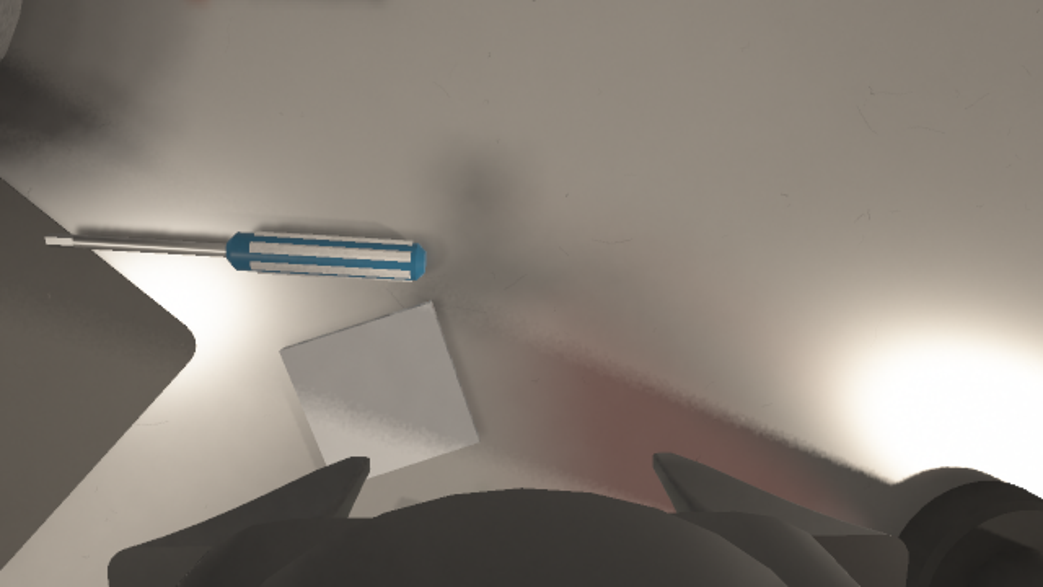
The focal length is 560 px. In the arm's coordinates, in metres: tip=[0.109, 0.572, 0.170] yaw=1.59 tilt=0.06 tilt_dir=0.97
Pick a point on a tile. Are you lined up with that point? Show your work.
Tile: pixel (382, 390)
Where the gripper would land: (497, 345)
Error right in the image ≈ -0.048 m
Error up in the image ≈ -0.016 m
Image right, in the arm's axes = (cos(yaw), sin(yaw)) = (cos(1.59), sin(1.59)) = (-0.019, 1.000)
Image up, in the arm's axes = (-sin(yaw), cos(yaw)) = (-1.000, -0.019)
Move = error right · image right + error up · image up = -0.048 · (-0.019, 1.000) + (-0.016) · (-1.000, -0.019) = (0.017, -0.048) m
Goal = tip + move = (0.109, 0.572) + (0.017, -0.048) = (0.126, 0.524) m
Length of the move = √(0.017² + (-0.048)²) = 0.051 m
Lined up (within 0.02 m)? 0.051 ≥ 0.02, so no
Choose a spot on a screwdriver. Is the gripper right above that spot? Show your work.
Screwdriver: pixel (281, 253)
Where the gripper would land: (497, 345)
Error right in the image ≈ -0.082 m
Error up in the image ≈ 0.043 m
Image right, in the arm's axes = (cos(yaw), sin(yaw)) = (cos(1.59), sin(1.59)) = (-0.019, 1.000)
Image up, in the arm's axes = (-sin(yaw), cos(yaw)) = (-1.000, -0.019)
Move = error right · image right + error up · image up = -0.082 · (-0.019, 1.000) + 0.043 · (-1.000, -0.019) = (-0.041, -0.083) m
Goal = tip + move = (0.109, 0.572) + (-0.041, -0.083) = (0.068, 0.489) m
Length of the move = √((-0.041)² + (-0.083)²) = 0.093 m
Lined up (within 0.02 m)? 0.093 ≥ 0.02, so no
